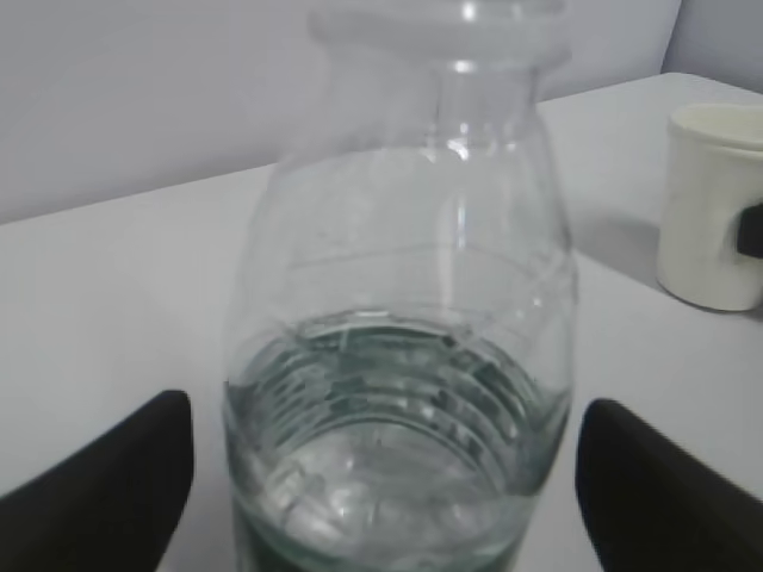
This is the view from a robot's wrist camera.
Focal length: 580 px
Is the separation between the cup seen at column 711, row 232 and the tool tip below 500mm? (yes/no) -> Yes
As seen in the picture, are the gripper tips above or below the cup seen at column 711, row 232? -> Below
